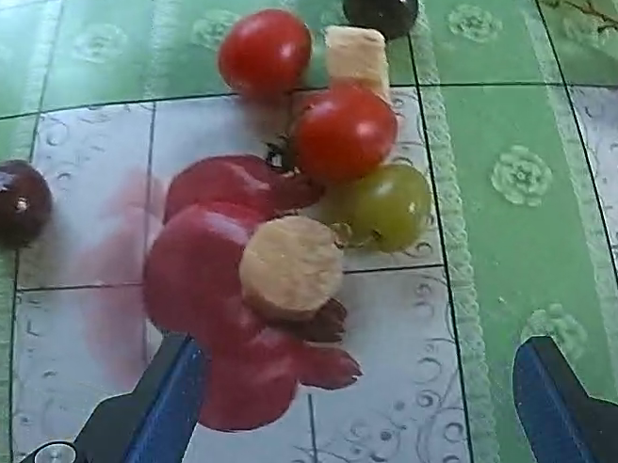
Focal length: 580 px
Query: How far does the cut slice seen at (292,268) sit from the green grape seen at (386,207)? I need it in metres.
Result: 0.033 m
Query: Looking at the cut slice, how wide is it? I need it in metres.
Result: 0.030 m
